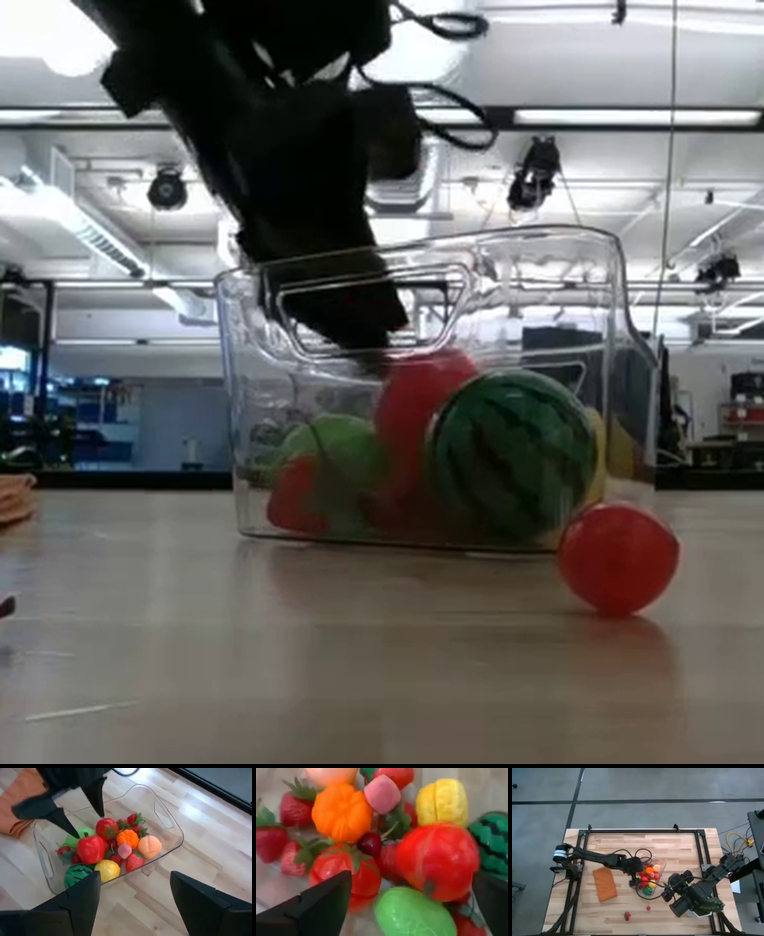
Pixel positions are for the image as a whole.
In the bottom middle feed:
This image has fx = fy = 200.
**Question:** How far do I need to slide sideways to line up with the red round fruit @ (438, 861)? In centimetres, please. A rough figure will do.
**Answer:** right: 2

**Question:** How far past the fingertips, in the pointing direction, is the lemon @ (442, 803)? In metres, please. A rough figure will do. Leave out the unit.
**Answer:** 0.07

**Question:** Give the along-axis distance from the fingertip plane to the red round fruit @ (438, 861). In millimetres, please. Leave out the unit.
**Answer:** 18

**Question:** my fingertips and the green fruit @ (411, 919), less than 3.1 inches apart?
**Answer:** Yes

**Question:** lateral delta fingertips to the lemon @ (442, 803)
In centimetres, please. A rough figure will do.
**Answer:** right: 3

